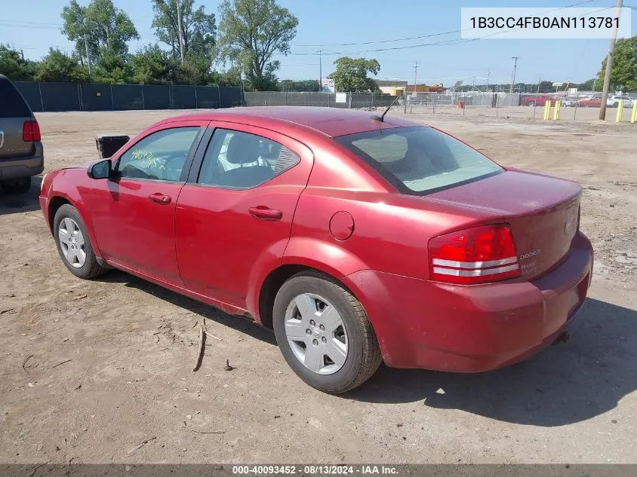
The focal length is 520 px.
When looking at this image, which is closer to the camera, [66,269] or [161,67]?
[66,269]

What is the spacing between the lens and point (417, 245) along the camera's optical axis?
8.39 feet

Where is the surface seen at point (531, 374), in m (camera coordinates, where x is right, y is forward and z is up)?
(1.36, 3.30, -0.87)

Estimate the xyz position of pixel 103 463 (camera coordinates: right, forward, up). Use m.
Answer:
(-1.06, 2.55, -1.11)

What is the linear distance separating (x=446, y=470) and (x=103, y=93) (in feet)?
180

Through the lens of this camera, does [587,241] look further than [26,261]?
No

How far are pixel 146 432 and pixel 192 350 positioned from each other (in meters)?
0.90

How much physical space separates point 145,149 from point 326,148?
1.79 metres

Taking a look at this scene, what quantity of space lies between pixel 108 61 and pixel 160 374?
208 feet

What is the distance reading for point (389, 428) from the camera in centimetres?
281

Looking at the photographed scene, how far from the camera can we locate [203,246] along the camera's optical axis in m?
3.52

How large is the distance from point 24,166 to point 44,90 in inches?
1813

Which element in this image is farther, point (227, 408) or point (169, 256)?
point (169, 256)

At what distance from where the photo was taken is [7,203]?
27.1ft

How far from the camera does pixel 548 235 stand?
2.80m

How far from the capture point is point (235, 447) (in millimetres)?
2659

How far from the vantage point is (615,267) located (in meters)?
5.17

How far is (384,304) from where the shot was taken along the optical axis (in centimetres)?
268

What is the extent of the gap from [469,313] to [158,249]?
93.9 inches

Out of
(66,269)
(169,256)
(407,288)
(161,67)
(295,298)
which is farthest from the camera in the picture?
(161,67)

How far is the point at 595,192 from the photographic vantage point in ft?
29.2

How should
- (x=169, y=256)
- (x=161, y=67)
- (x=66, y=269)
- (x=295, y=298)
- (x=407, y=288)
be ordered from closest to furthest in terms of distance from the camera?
(x=407, y=288), (x=295, y=298), (x=169, y=256), (x=66, y=269), (x=161, y=67)

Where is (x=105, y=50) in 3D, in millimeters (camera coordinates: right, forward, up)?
(-30429, 74085, 26930)
